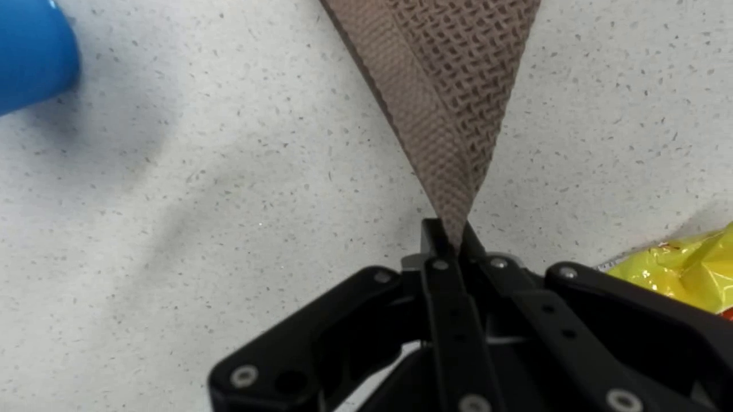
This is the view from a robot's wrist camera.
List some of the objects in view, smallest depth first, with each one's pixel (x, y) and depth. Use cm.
- blue cup: [39, 59]; 18.1 cm
- yellow snack bag: [697, 270]; 20.7 cm

